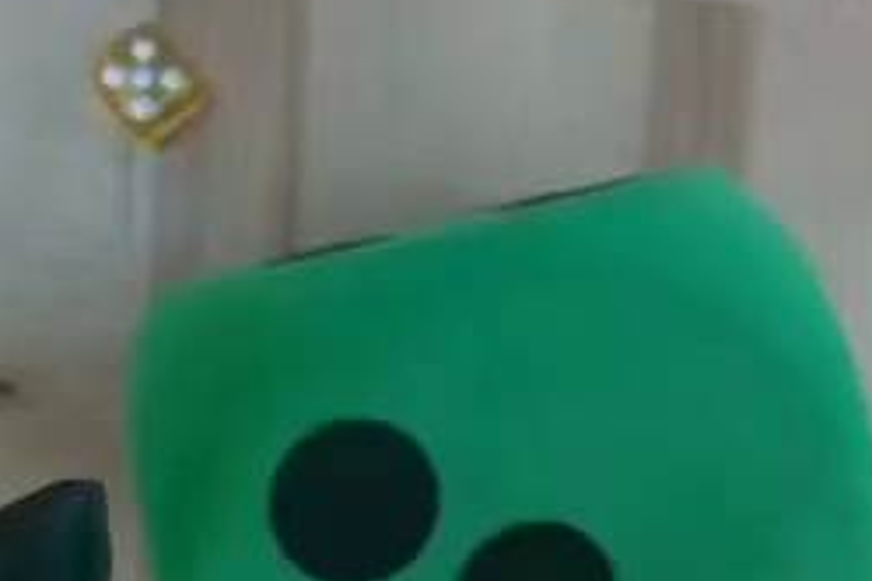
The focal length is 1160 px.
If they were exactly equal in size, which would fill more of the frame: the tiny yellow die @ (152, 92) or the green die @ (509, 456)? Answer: The green die
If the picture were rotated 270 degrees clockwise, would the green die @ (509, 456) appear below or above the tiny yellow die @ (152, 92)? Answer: Above
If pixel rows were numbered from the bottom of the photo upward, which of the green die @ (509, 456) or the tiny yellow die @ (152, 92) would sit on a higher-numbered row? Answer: The tiny yellow die
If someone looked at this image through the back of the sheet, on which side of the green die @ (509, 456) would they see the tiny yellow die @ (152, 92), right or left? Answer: Right
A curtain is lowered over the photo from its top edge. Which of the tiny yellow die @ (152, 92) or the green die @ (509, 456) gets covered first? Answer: The tiny yellow die
